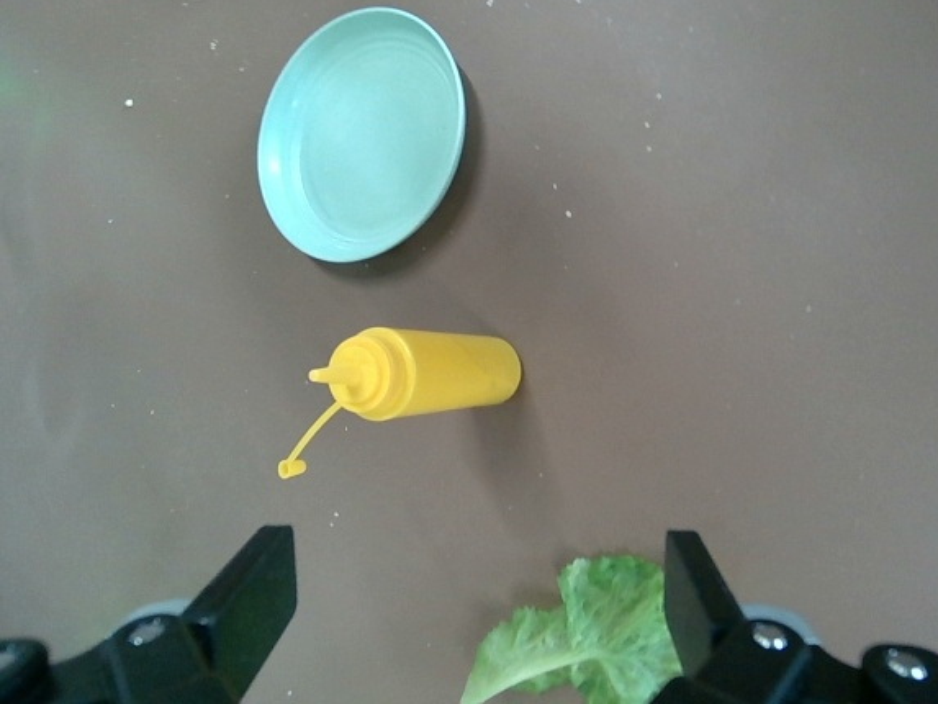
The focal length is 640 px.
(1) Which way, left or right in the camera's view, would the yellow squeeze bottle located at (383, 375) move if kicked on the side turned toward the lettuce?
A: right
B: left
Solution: B
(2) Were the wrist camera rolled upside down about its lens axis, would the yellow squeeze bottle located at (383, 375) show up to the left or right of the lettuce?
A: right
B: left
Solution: A
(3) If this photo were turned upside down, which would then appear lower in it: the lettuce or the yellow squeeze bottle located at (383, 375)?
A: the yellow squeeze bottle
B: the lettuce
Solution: A
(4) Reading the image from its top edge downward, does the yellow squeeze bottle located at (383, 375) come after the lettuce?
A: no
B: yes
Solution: A
